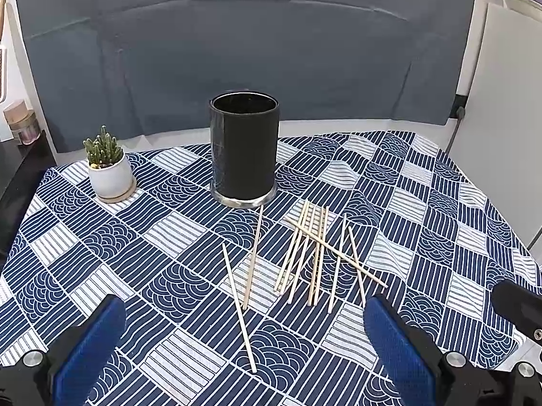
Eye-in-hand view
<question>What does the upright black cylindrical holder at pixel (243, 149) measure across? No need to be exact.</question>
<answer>0.10 m</answer>
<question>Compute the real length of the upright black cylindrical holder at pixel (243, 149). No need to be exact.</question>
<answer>0.19 m</answer>
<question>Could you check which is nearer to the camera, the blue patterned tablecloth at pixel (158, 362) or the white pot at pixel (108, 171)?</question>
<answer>the blue patterned tablecloth</answer>
